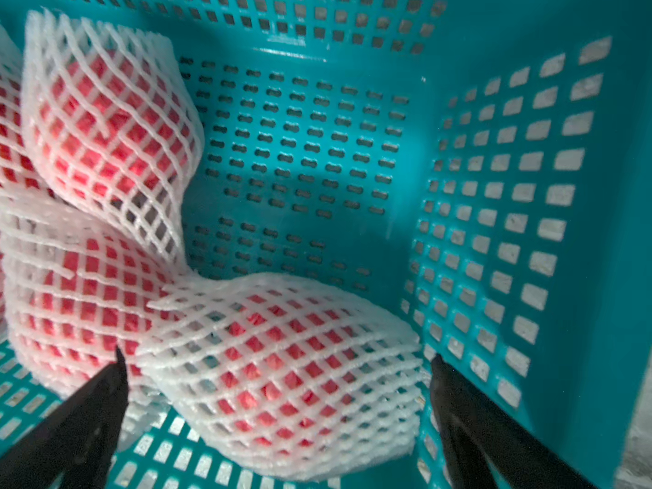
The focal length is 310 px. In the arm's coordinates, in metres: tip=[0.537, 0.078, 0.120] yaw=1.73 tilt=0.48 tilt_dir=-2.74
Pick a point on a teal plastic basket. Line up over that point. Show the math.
Teal plastic basket: pixel (521, 80)
Where the gripper would land: (291, 341)
Offset right in the image ≈ 0.091 m
Offset up in the image ≈ 0.099 m
Image right, in the arm's axes = (cos(yaw), sin(yaw)) = (cos(1.73), sin(1.73)) = (-0.159, 0.987)
Image up, in the arm's axes = (-sin(yaw), cos(yaw)) = (-0.987, -0.159)
Move = offset right × image right + offset up × image up = 0.091 × (-0.159, 0.987) + 0.099 × (-0.987, -0.159) = (-0.112, 0.074) m
Goal = tip + move = (0.537, 0.078) + (-0.112, 0.074) = (0.425, 0.152) m
Distance to move = √((-0.112)² + 0.074²) = 0.134 m
Lined up before moving (within 0.02 m)? 0.134 ≥ 0.02, so no
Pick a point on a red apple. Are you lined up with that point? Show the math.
Red apple: pixel (272, 334)
Where the gripper would land: (291, 341)
Offset right in the image ≈ -0.008 m
Offset up in the image ≈ 0.001 m
Image right, in the arm's axes = (cos(yaw), sin(yaw)) = (cos(1.73), sin(1.73)) = (-0.159, 0.987)
Image up, in the arm's axes = (-sin(yaw), cos(yaw)) = (-0.987, -0.159)
Move = offset right × image right + offset up × image up = -0.008 × (-0.159, 0.987) + 0.001 × (-0.987, -0.159) = (0.000, -0.008) m
Goal = tip + move = (0.537, 0.078) + (0.000, -0.008) = (0.537, 0.070) m
Distance to move = √(0.000² + (-0.008)²) = 0.008 m
Lined up (within 0.02 m)? 0.008 < 0.02, so yes
